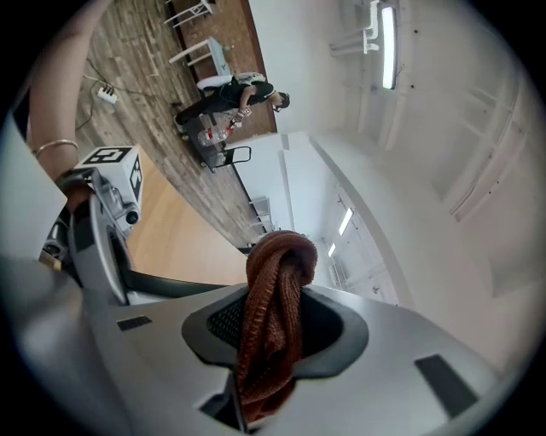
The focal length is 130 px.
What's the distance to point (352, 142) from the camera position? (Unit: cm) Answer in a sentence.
Looking through the camera, point (352, 142) is about 232.0 centimetres away.

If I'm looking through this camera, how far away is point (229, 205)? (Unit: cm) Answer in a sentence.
Measured from the camera, point (229, 205) is 323.8 centimetres away.

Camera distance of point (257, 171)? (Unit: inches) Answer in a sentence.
The camera is separated from point (257, 171) by 162.2 inches.

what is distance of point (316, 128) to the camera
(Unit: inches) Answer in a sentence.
Relative to the camera, point (316, 128) sits at a depth of 118.1 inches.

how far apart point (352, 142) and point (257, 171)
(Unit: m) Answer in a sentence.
Point (257, 171) lies at a distance from point (352, 142) of about 2.915 metres.

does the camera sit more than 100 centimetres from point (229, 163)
Yes

